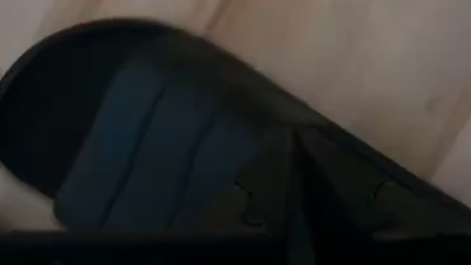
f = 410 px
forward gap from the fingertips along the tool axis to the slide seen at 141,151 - 5.4 centimeters
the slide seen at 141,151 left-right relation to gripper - left
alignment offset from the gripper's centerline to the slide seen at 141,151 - 5.9 centimeters left, then 3.2 centimeters down
